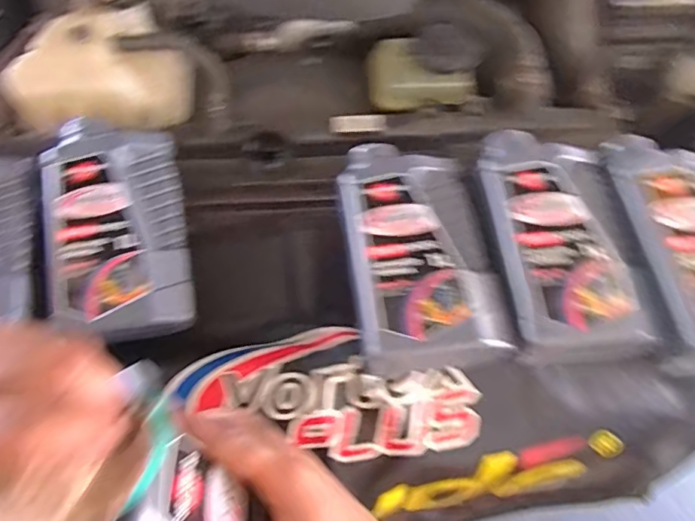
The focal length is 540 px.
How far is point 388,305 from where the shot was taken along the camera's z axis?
0.46 metres

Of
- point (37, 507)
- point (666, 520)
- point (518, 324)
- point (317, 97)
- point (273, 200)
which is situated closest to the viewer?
point (37, 507)

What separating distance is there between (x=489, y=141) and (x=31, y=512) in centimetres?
47.7

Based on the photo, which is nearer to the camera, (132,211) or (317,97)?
(132,211)

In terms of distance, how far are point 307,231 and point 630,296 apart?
29.2 cm

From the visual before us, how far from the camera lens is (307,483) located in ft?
1.00

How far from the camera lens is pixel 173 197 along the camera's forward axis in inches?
20.25

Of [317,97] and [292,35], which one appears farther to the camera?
[292,35]

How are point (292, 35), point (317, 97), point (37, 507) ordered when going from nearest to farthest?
1. point (37, 507)
2. point (317, 97)
3. point (292, 35)

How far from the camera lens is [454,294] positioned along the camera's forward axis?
0.46 m

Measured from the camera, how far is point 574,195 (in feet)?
1.67

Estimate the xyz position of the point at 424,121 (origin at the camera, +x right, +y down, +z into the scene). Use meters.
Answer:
(0.081, -0.149, 0.592)

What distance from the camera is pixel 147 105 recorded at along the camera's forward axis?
59.1cm

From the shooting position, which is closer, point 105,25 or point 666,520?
point 105,25

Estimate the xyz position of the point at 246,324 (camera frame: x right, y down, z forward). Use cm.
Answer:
(-10.0, 6.3, 53.2)

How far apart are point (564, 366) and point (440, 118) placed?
0.28 metres

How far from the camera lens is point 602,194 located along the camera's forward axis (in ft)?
1.70

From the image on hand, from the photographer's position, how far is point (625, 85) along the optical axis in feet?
2.55

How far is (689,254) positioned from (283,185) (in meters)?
0.37

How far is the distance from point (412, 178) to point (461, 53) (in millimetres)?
197

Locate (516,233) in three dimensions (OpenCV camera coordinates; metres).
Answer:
(0.146, -0.024, 0.488)

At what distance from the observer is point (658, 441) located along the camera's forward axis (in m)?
0.55

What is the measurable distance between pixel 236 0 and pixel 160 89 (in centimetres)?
16.3
